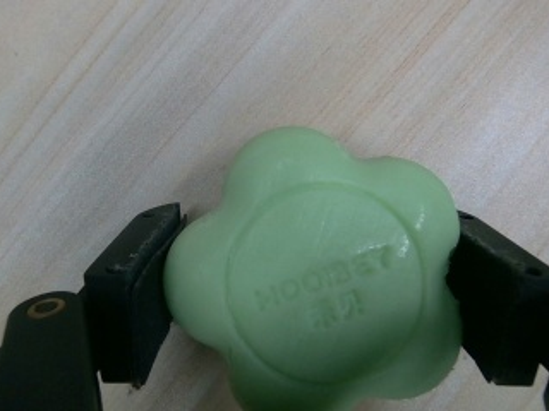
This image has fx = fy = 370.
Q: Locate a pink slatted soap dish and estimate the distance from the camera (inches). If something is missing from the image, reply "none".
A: none
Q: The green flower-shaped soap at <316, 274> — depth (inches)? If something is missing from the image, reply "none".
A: 2.7 in.
